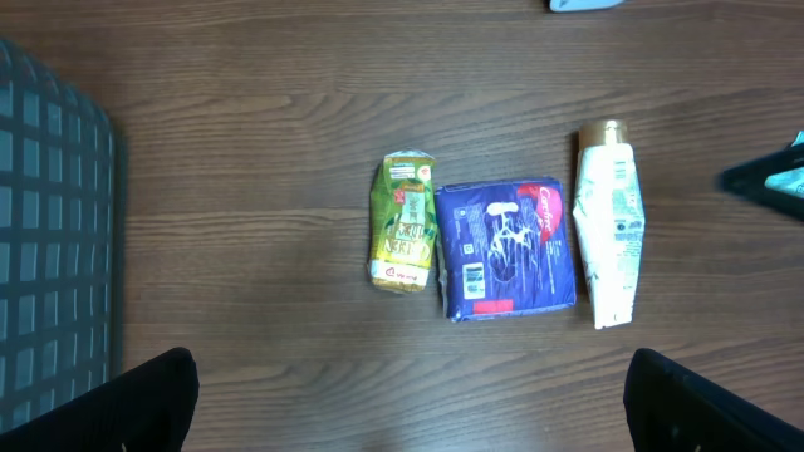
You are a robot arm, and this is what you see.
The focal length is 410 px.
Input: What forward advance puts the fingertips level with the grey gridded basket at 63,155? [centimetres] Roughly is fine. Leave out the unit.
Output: 25
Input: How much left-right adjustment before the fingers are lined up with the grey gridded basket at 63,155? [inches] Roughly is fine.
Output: left: 11
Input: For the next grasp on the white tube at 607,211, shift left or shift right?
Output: right
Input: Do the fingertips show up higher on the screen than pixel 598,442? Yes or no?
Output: yes
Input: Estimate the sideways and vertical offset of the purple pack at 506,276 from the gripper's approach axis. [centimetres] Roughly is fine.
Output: right: 10 and down: 13
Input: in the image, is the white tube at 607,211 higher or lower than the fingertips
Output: higher
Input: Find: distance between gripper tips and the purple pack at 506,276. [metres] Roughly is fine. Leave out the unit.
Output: 0.30
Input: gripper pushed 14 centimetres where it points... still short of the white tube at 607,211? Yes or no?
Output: yes
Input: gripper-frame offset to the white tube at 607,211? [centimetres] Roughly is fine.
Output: right: 21, down: 9 and forward: 31
